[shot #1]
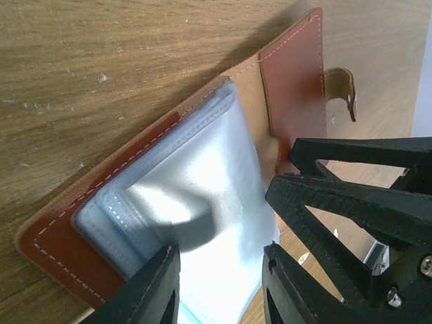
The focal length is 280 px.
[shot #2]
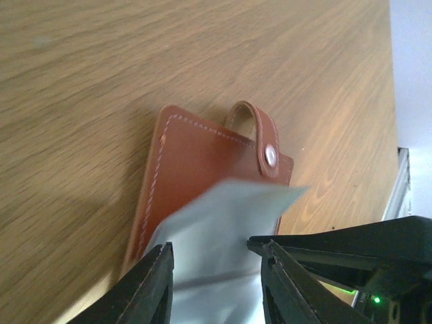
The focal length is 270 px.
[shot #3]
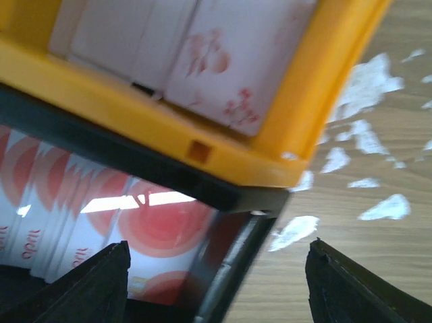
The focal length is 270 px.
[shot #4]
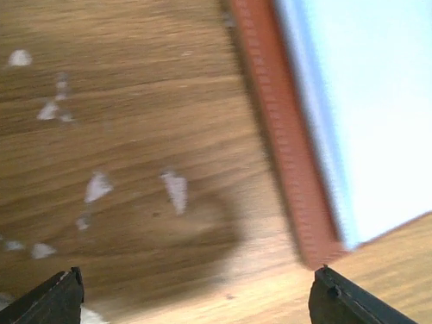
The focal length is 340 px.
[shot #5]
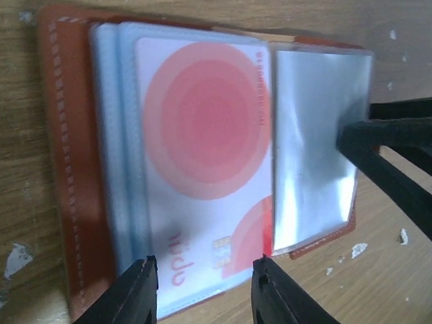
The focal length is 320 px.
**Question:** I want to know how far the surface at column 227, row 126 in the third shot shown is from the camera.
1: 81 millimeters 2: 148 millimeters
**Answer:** 2: 148 millimeters

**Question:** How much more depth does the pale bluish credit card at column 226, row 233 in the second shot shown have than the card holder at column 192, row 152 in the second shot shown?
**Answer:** 23 millimeters

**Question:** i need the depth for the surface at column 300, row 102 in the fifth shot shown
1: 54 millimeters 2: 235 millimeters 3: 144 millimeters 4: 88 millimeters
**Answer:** 3: 144 millimeters

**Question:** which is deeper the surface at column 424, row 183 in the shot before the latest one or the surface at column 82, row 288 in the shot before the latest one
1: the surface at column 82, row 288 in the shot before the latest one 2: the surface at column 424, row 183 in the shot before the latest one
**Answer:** 2: the surface at column 424, row 183 in the shot before the latest one

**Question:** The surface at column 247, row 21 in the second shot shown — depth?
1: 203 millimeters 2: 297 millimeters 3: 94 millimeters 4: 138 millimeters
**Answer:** 4: 138 millimeters

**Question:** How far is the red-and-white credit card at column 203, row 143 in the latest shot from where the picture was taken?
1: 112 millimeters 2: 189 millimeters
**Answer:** 1: 112 millimeters

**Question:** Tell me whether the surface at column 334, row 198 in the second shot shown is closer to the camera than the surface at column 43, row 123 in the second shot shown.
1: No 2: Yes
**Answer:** 1: No

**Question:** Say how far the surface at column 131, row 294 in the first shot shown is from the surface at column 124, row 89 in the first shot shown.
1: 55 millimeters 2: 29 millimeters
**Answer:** 1: 55 millimeters

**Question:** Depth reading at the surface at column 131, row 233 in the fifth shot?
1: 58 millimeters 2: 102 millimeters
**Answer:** 2: 102 millimeters

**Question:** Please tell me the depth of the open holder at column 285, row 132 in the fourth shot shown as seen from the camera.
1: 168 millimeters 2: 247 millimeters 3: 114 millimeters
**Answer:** 3: 114 millimeters

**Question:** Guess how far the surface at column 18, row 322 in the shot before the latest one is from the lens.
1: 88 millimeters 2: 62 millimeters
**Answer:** 2: 62 millimeters

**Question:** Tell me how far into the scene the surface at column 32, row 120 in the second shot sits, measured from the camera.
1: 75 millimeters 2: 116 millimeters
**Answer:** 1: 75 millimeters

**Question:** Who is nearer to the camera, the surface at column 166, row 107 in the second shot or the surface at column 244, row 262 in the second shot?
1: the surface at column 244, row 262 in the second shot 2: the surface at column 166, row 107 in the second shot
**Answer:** 2: the surface at column 166, row 107 in the second shot

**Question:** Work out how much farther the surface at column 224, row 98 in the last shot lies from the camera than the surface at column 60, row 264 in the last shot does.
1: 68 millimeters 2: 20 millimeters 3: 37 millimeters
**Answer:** 2: 20 millimeters

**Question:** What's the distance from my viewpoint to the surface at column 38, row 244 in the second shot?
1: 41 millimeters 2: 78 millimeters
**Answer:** 2: 78 millimeters

